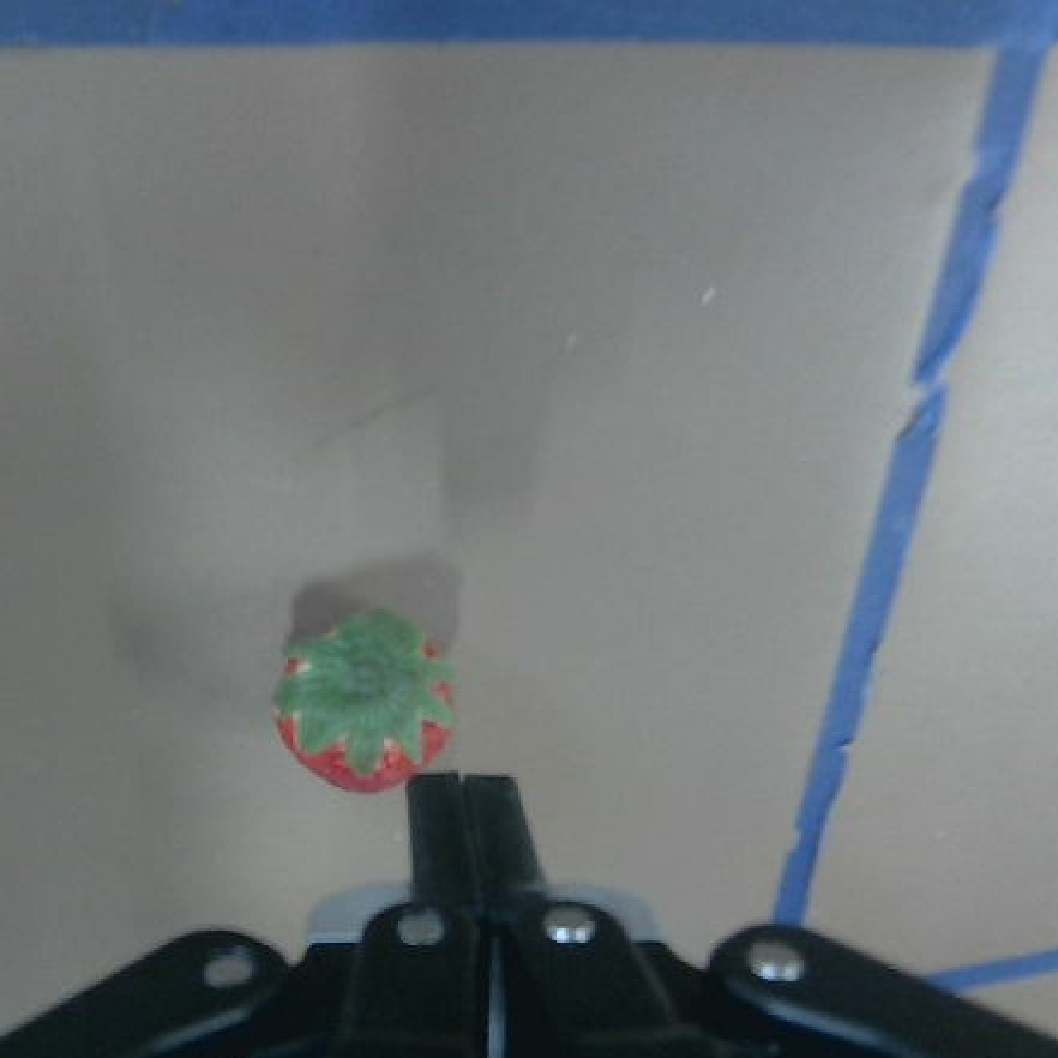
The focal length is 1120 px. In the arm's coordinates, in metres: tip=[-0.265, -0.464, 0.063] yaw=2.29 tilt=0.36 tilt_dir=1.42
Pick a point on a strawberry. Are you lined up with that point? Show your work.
Strawberry: at (365, 706)
Where the gripper would land: (384, 655)
Gap right in the picture ≈ -0.005 m
Gap up in the picture ≈ -0.007 m
Picture right, in the arm's axes = (cos(yaw), sin(yaw)) = (cos(2.29), sin(2.29)) = (-0.659, 0.752)
Picture up, in the arm's axes = (-sin(yaw), cos(yaw)) = (-0.752, -0.659)
Move = gap right * picture right + gap up * picture up = -0.005 * (-0.659, 0.752) + (-0.007) * (-0.752, -0.659) = (0.009, 0.001) m
Target = tip + move = (-0.265, -0.464) + (0.009, 0.001) = (-0.256, -0.463) m
Length of the move = sqrt(0.009^2 + 0.001^2) = 0.009 m
Lined up (within 0.02 m)? 0.009 < 0.02, so yes
